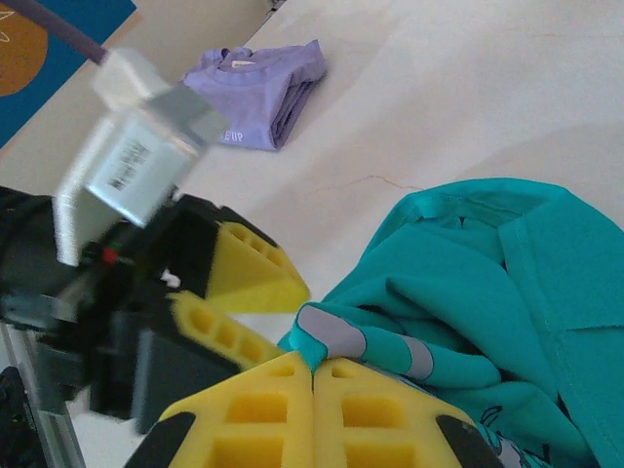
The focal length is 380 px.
(1) Compute the depth of the surface at (356,202) in camera coordinates.
[1] 8.6 inches
[2] 15.3 inches
[3] 4.8 inches
Solution: [2] 15.3 inches
(2) From where this photo was taken, how far away is the surface at (467,70)?
[1] 2.5 inches
[2] 4.6 inches
[3] 16.1 inches
[4] 8.6 inches
Solution: [3] 16.1 inches
(3) Depth estimate for the surface at (181,93), please.
[1] 2.7 inches
[2] 5.5 inches
[3] 11.0 inches
Solution: [2] 5.5 inches
